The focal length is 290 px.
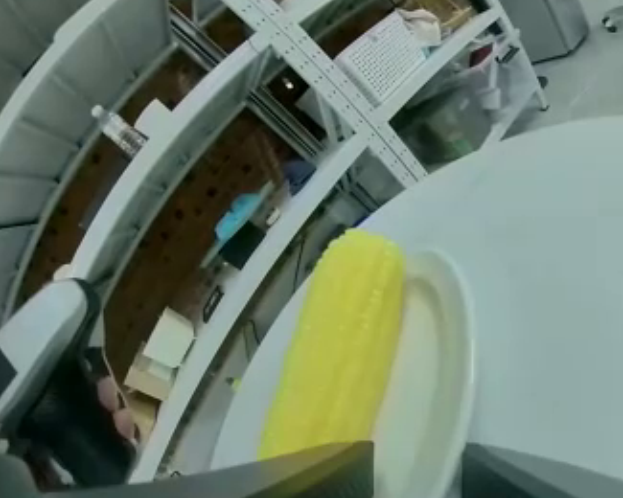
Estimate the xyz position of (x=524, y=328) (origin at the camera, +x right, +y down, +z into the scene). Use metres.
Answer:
(0.083, 0.030, 0.090)

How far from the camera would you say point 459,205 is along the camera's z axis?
0.177 metres

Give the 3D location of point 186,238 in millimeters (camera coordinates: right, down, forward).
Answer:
(-581, -59, 1413)

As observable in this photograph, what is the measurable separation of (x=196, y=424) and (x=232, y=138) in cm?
150.3

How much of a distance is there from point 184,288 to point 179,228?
0.907 ft

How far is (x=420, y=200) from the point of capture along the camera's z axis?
0.224 meters

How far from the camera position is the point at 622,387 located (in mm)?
47

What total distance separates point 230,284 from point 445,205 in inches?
33.63

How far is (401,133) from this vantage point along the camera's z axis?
1220 millimetres

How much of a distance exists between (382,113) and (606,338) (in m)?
0.982

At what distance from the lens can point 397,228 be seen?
225 millimetres

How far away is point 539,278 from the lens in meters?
0.097

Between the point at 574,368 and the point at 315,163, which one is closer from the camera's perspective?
the point at 574,368

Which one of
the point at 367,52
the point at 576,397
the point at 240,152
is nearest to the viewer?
the point at 576,397

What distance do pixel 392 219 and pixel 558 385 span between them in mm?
193

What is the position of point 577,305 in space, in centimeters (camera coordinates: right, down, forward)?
(9.8, 1.8, 7.5)

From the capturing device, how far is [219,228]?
94.1 cm

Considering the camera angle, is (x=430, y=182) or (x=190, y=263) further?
(x=190, y=263)

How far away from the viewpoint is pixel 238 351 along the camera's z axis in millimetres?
1543

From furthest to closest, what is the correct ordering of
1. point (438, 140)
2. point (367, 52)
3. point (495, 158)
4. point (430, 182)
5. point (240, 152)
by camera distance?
point (240, 152), point (438, 140), point (367, 52), point (430, 182), point (495, 158)

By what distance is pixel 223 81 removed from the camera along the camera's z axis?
2.558 feet

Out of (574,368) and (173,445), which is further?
(173,445)

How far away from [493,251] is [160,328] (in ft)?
3.196
